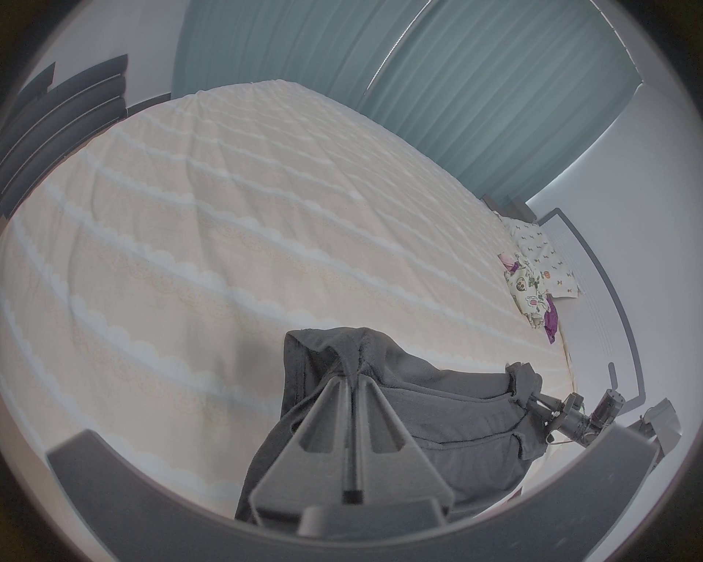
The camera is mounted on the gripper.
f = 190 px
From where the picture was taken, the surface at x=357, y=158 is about 417 mm away.
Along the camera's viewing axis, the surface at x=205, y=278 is 143 mm out.
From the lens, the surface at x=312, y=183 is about 279 mm away.
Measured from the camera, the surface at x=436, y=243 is 378 mm away.
